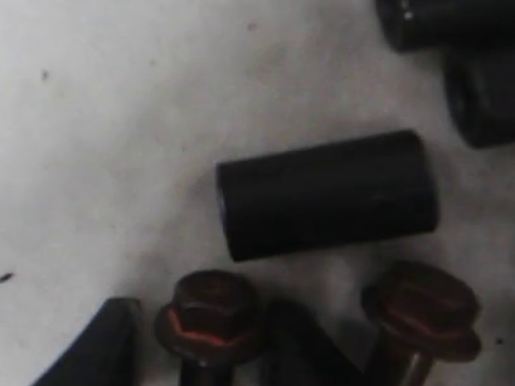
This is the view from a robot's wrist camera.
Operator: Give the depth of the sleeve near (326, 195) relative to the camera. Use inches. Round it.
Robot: 4 in.
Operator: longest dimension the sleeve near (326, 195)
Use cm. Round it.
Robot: 3 cm.
